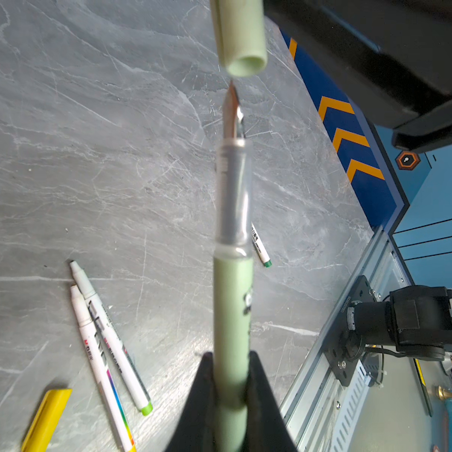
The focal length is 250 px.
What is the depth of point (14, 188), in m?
0.194
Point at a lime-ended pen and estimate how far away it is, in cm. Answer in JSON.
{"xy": [133, 383], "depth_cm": 20.4}
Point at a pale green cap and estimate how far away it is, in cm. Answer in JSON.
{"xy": [240, 37], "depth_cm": 7.3}
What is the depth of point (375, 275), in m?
0.551
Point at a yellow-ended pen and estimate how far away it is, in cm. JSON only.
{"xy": [112, 403], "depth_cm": 19.0}
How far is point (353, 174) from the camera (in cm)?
65.2
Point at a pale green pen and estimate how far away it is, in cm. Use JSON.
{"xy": [232, 298], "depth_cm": 7.2}
